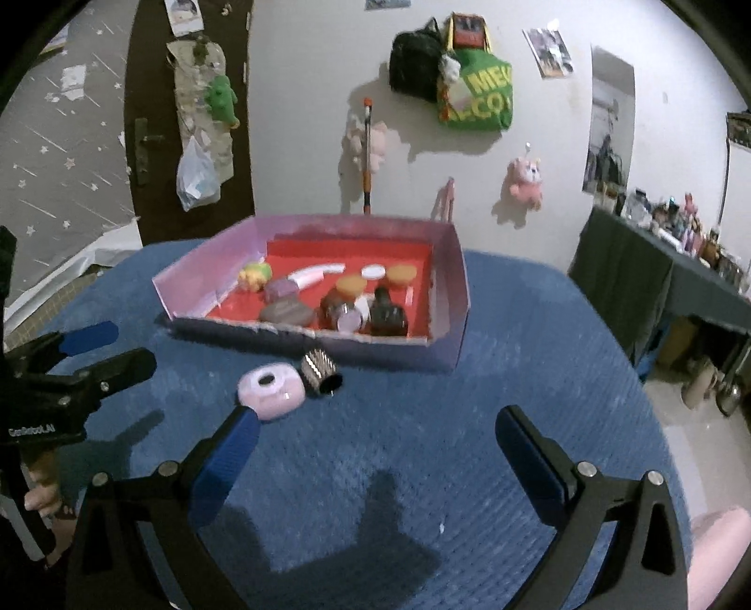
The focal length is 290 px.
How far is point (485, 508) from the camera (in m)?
0.142
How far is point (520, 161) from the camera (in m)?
1.032
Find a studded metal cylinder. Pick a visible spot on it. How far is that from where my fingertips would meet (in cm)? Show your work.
Where the fingertips would meet: pixel (378, 404), depth ~ 12.9 cm
Studded metal cylinder: pixel (319, 371), depth ~ 21.0 cm
Ahead = object depth - fingertip depth = 21.0 - 12.9 = 8.1 cm
Right of the fingertips ~ -4.3 cm
Down from the fingertips ~ -0.2 cm
Distance = sqrt(ahead**2 + right**2 + down**2) = sqrt(8.1**2 + (-4.3)**2 + (-0.2)**2) = 9.2 cm
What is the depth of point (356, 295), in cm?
33.2
